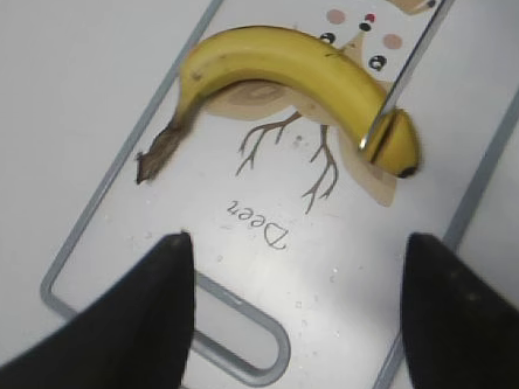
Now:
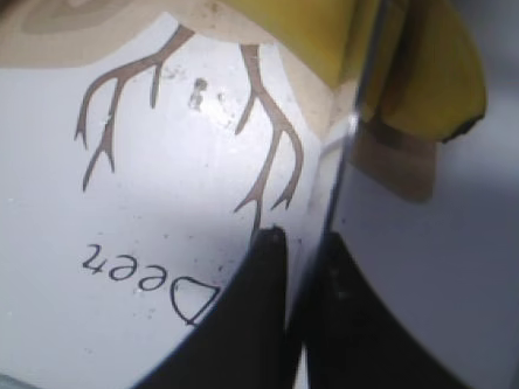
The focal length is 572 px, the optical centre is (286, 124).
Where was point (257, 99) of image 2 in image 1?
[322, 148]
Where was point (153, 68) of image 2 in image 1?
[280, 127]
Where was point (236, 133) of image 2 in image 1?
[310, 161]
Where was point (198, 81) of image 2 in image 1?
[298, 136]
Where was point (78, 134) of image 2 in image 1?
[240, 150]
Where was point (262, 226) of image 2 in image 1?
[313, 205]
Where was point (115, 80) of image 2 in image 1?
[262, 129]
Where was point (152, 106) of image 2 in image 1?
[276, 143]
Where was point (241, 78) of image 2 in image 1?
[317, 138]
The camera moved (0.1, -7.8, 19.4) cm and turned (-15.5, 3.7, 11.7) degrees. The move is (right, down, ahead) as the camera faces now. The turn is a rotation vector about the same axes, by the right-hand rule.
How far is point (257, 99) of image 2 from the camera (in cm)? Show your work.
In image 1: (322, 148)
Lens distortion: small
With the camera's turn undone = (322, 148) rotated by (15.5, -3.7, -11.7) degrees = (274, -12)
Parallax in y = -12 - 99 = -111 px
Pixels from centre = -12 - 124 = -136 px
Depth = (focal length × move down - pixels from centre × move ahead) / parallax = (572 × (-7.8) - (-136) × 19.4) / (-111) = (-4461.6 - (-2638.4)) / (-111) = -1823.2 / (-111) = 16.4 cm
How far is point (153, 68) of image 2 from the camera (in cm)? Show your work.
In image 1: (280, 127)
Lens distortion: small
With the camera's turn undone = (280, 127) rotated by (15.5, -3.7, -11.7) degrees = (227, -25)
Parallax in y = -25 - 68 = -93 px
Pixels from centre = -25 - 124 = -149 px
Depth = (focal length × move down - pixels from centre × move ahead) / parallax = (572 × (-7.8) - (-149) × 19.4) / (-93) = (-4461.6 - (-2890.6)) / (-93) = -1571 / (-93) = 16.9 cm
